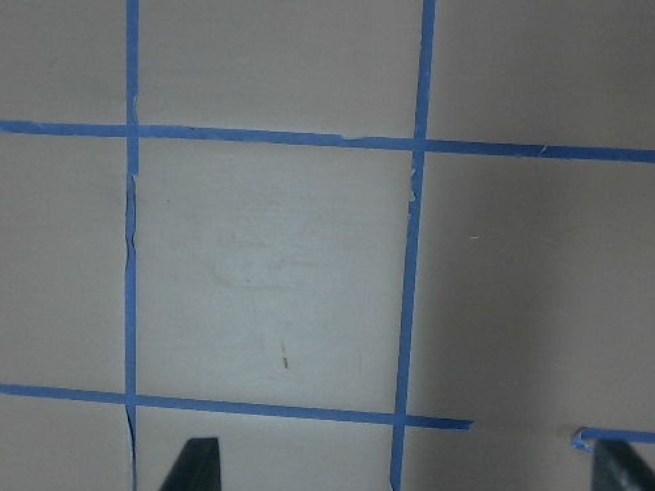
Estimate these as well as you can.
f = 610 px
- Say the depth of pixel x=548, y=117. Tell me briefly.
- The estimated depth of pixel x=548, y=117 from the camera is 48.5 cm.
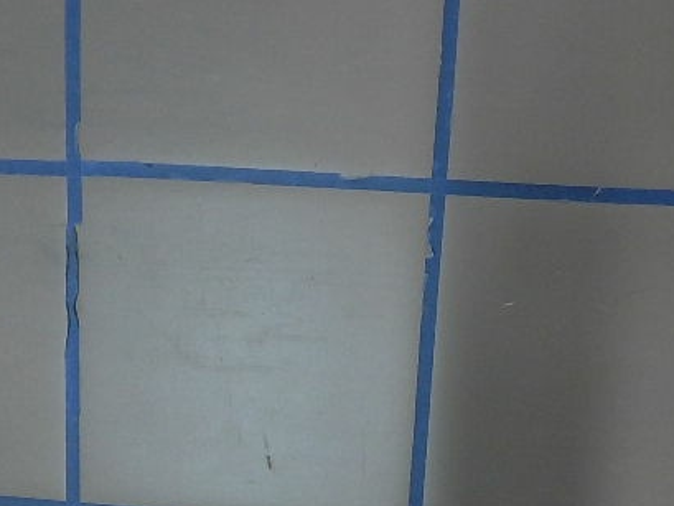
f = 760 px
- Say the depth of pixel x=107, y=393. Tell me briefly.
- The estimated depth of pixel x=107, y=393 from the camera is 52.7 cm.
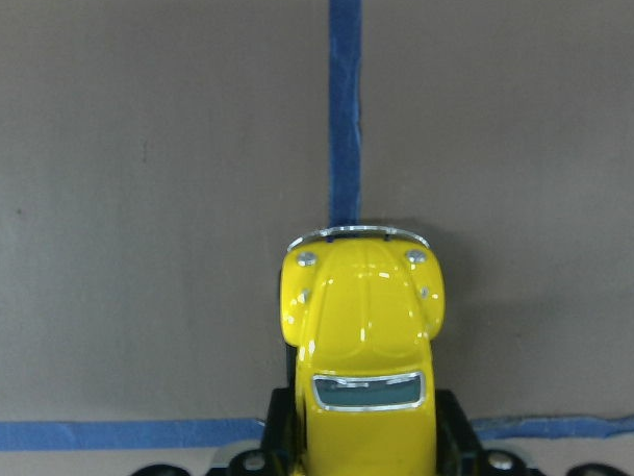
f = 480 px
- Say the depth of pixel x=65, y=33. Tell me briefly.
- The estimated depth of pixel x=65, y=33 from the camera is 15.1 cm.
